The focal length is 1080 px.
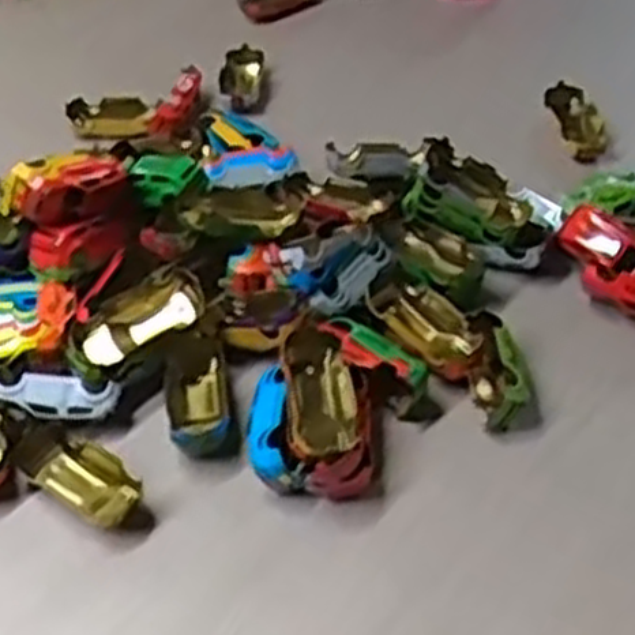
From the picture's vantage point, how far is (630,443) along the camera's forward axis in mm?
516

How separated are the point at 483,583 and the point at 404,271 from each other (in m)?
0.182

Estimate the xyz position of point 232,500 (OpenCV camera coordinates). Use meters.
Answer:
(-0.038, 0.082, 0.490)

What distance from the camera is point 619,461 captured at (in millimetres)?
503

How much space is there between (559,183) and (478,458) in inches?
9.27

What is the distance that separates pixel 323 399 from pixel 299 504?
51 mm

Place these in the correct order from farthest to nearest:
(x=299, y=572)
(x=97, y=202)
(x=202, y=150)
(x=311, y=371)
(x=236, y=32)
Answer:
(x=236, y=32) → (x=202, y=150) → (x=97, y=202) → (x=311, y=371) → (x=299, y=572)

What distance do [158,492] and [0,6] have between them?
1.665 feet

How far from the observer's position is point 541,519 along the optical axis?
469 millimetres

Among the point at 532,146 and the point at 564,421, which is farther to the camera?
the point at 532,146

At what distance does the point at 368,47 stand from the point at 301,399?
38.0cm

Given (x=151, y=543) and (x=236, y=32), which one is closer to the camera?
(x=151, y=543)

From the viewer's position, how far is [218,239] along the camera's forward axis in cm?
57.9

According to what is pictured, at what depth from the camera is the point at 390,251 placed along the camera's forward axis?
0.572 meters

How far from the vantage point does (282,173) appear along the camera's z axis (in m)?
0.624

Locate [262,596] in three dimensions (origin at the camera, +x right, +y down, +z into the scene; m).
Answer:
(-0.023, 0.116, 0.457)

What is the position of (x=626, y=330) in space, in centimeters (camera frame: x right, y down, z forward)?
(15.8, 0.7, 55.5)

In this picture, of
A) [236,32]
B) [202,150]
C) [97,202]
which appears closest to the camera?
[97,202]

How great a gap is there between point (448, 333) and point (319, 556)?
13.9 centimetres

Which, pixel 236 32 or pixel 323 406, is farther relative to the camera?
pixel 236 32

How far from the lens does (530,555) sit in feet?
1.495

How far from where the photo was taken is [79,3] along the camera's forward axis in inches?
33.47

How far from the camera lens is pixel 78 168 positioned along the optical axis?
1.890 ft
